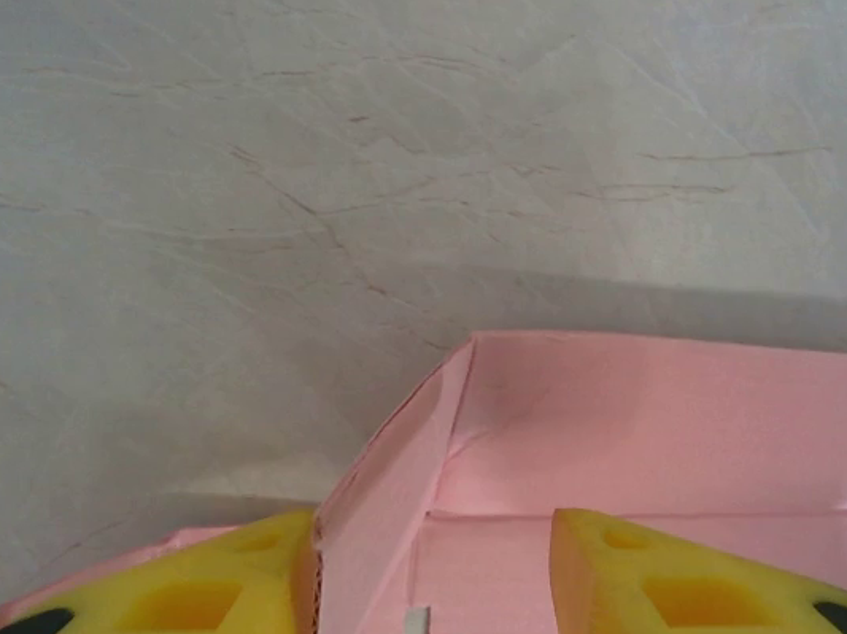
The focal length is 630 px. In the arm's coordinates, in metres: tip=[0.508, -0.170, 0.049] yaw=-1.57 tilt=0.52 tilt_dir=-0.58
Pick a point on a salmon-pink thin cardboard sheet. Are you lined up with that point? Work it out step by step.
Salmon-pink thin cardboard sheet: at (804, 463)
Where the gripper would land: (404, 498)
Error right in the picture ≈ 0.091 m
Error up in the picture ≈ -0.002 m
Picture right, in the arm's axes = (cos(yaw), sin(yaw)) = (cos(-1.57), sin(-1.57)) = (0.001, -1.000)
Picture up, in the arm's axes = (-sin(yaw), cos(yaw)) = (1.000, 0.001)
Move = error right × picture right + error up × picture up = 0.091 × (0.001, -1.000) + (-0.002) × (1.000, 0.001) = (-0.002, -0.091) m
New position = tip + move = (0.508, -0.170) + (-0.002, -0.091) = (0.506, -0.261) m
Distance to move = √((-0.002)² + (-0.091)²) = 0.091 m
Lined up (within 0.02 m)? 0.091 ≥ 0.02, so no
